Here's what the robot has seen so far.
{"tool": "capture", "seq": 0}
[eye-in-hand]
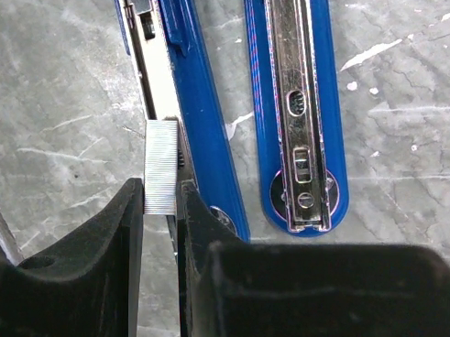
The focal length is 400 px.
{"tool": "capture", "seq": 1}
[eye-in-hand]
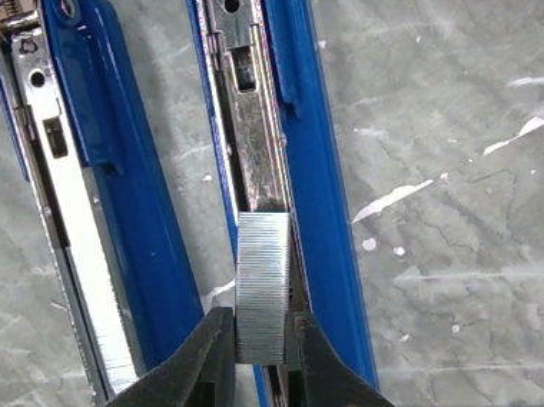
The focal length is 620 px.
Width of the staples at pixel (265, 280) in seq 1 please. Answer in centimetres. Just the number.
1.3

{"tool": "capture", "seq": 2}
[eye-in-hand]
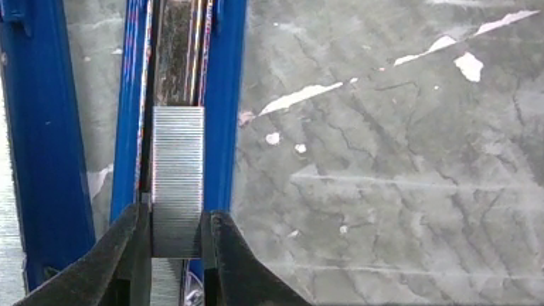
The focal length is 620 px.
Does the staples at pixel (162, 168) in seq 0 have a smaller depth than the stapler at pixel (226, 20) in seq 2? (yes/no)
Yes.

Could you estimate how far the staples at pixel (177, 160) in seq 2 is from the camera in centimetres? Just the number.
15.1

